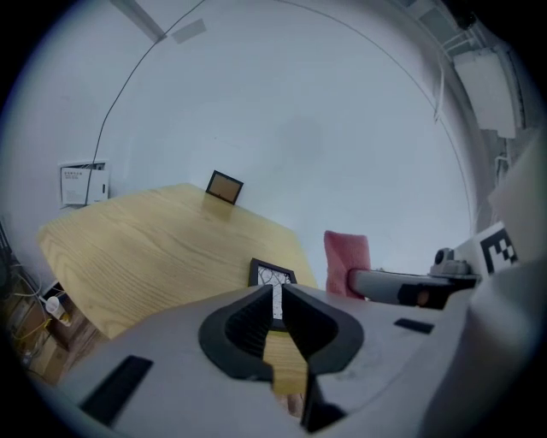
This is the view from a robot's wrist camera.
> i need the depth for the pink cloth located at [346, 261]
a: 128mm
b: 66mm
a
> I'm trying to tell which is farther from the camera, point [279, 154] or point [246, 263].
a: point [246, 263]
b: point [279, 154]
b
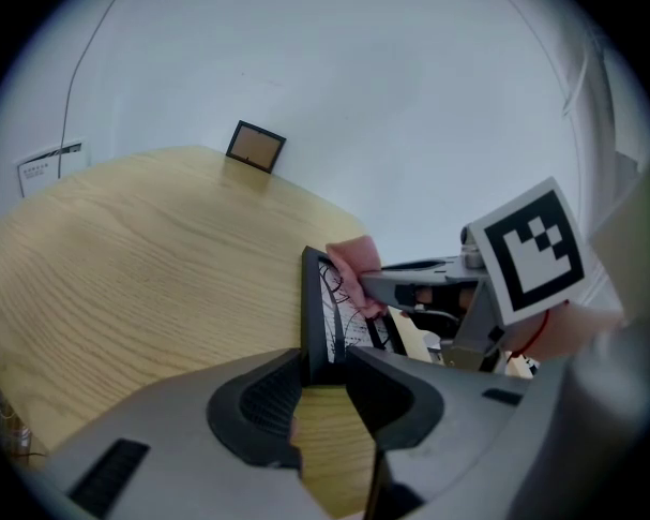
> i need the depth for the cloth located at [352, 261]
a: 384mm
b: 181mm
b
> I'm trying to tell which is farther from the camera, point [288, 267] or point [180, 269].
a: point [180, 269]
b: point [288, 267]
b
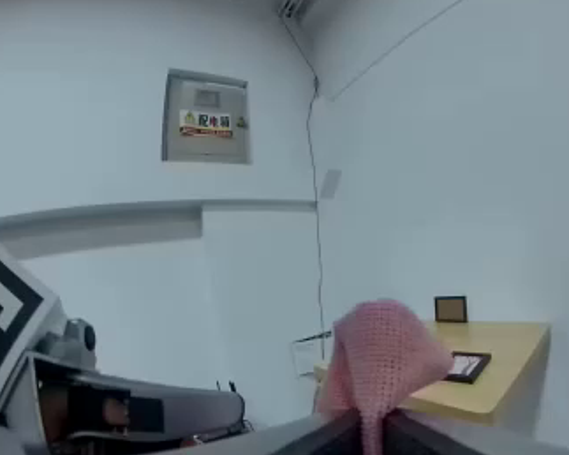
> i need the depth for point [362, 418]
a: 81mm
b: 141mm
a
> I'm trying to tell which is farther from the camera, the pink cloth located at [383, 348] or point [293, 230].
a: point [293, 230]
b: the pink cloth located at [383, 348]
a
